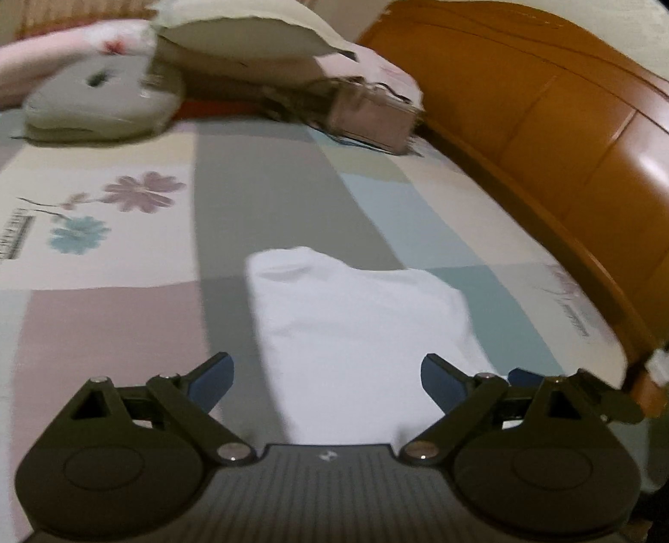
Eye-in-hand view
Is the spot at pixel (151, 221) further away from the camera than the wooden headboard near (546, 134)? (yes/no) No
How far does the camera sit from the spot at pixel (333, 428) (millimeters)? 202 millimeters
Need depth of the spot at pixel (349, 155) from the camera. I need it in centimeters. 62.0 centimeters
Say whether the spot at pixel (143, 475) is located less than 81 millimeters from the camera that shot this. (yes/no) Yes
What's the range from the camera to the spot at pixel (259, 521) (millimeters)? 40 millimeters
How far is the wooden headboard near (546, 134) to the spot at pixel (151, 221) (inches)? 34.4 inches
